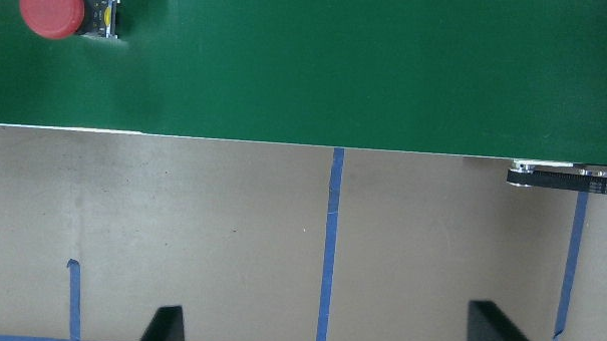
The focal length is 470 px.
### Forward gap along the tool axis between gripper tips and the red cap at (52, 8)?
About 13.8 centimeters.

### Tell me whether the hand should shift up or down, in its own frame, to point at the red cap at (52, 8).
Up.

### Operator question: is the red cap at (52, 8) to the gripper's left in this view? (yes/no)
yes

